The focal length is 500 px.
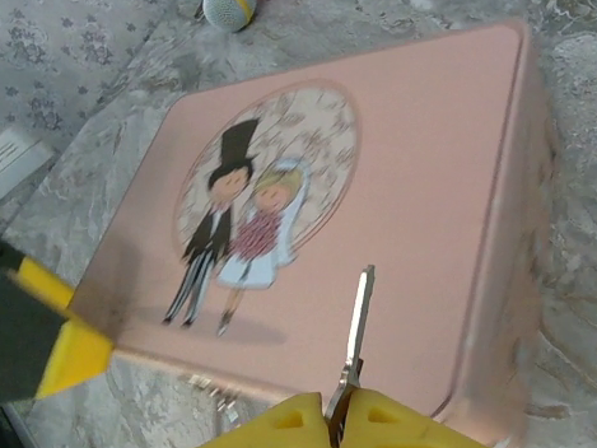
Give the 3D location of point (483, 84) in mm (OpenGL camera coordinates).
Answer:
(72, 55, -191)

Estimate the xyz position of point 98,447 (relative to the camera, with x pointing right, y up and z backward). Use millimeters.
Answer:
(-140, -157, -352)

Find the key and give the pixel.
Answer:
(357,329)

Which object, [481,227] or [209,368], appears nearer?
[481,227]

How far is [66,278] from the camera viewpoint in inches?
19.52

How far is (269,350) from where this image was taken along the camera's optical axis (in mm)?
195

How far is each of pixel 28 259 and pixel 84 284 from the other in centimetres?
4.2

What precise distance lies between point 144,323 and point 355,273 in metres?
0.119

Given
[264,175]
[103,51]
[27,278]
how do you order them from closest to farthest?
[264,175] < [27,278] < [103,51]

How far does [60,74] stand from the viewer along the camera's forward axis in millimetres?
690

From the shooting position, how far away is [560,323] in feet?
0.717

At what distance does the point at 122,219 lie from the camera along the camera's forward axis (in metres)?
0.312

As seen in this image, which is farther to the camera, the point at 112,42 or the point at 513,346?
the point at 112,42

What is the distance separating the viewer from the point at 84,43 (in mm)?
702

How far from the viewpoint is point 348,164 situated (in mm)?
218

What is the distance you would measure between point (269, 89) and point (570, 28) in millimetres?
192

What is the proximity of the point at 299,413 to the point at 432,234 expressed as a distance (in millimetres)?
110

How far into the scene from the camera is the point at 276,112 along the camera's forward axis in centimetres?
26.7
